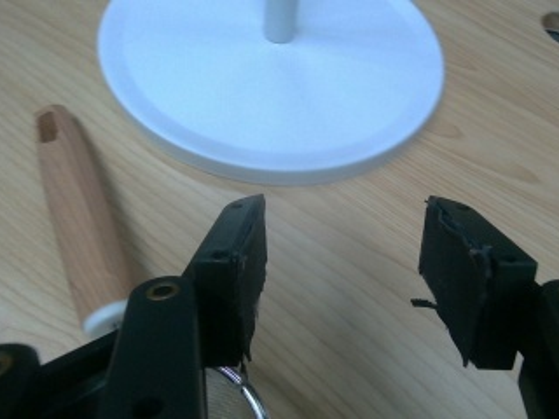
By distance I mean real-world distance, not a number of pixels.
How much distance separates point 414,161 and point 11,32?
25.2 cm

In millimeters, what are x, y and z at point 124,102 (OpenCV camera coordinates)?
(-80, -56, 202)

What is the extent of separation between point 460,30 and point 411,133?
12.8 centimetres

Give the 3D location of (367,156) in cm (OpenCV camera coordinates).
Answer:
(4.6, -2.8, 19.6)

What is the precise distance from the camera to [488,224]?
0.268ft

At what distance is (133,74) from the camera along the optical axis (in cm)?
21.4

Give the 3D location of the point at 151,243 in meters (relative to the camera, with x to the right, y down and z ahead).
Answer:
(-0.058, 0.015, 0.177)

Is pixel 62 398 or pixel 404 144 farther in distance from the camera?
pixel 404 144

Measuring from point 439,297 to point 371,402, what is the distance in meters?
0.082

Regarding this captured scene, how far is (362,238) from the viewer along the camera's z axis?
0.606 ft

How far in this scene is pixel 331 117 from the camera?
0.686 ft

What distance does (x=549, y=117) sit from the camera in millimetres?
235

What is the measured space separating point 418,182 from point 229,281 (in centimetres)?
15.8

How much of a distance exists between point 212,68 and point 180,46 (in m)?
0.026

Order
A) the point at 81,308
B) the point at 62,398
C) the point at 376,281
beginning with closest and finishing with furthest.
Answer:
the point at 62,398 → the point at 81,308 → the point at 376,281

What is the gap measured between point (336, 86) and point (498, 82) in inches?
4.69

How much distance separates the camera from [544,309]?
6.3cm

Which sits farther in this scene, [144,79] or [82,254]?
[144,79]

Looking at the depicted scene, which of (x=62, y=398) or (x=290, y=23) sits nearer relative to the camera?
(x=62, y=398)

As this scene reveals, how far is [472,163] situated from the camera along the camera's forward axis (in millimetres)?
212

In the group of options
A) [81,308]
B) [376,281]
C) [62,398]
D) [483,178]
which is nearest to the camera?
[62,398]

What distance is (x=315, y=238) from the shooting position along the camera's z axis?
18.4 cm

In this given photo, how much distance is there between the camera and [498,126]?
22.8 centimetres
